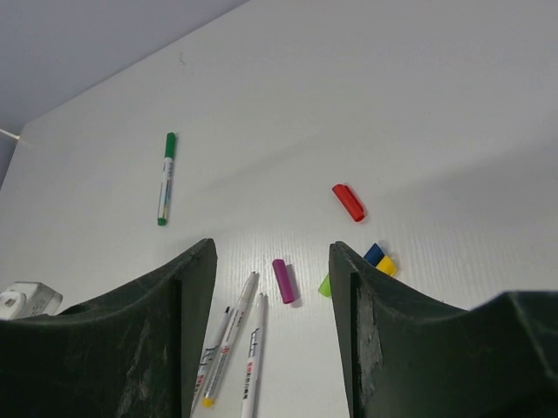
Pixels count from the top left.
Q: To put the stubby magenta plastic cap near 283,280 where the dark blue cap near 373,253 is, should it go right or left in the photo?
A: right
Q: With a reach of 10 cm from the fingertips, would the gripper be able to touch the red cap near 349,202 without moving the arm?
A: no
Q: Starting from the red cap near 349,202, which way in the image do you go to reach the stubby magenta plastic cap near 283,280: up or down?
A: down
